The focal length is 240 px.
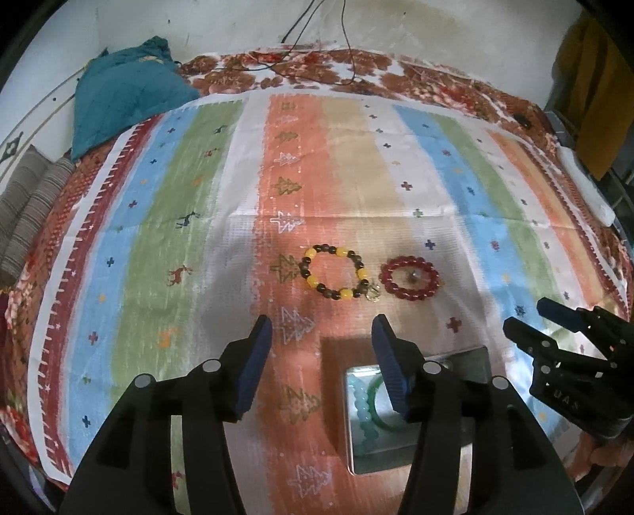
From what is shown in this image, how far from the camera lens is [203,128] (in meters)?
0.421

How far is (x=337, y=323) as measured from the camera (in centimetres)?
25.2

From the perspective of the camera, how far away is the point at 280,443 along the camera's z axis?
0.589 feet

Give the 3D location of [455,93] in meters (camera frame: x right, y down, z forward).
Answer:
(0.489, -0.612, 0.631)

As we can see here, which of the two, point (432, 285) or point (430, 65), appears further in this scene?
point (430, 65)

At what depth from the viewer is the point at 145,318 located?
0.749 ft

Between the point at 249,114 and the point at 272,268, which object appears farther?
the point at 249,114

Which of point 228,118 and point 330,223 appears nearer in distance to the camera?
point 330,223

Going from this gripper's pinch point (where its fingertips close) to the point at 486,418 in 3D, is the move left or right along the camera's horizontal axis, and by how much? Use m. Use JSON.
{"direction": "right", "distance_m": 0.053}

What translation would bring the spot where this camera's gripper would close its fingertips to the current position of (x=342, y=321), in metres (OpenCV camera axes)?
(0.023, 0.029, 0.123)

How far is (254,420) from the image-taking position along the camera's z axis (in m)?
0.188

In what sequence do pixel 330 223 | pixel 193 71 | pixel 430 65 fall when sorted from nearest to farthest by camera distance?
pixel 330 223 → pixel 193 71 → pixel 430 65

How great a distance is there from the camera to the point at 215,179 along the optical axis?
0.343 m

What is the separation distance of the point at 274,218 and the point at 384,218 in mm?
152

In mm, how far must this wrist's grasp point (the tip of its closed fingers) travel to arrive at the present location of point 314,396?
124

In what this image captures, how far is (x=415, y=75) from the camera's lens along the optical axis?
2.071 feet

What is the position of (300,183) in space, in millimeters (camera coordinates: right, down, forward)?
(-31, -117, 352)

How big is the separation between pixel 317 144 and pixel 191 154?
23.8 cm

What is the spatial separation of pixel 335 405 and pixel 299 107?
1.848 ft

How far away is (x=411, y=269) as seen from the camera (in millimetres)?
294

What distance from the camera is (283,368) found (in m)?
0.219

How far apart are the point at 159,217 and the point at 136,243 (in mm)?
53

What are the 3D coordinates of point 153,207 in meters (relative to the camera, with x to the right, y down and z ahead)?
(-0.265, -0.085, 0.312)

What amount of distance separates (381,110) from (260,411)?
2.098 feet

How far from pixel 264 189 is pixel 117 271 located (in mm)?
250

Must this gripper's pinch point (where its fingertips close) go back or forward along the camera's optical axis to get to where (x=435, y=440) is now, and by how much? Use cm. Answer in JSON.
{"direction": "back", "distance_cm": 8.4}

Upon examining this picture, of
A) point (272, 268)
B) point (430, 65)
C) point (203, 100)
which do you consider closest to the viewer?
point (272, 268)
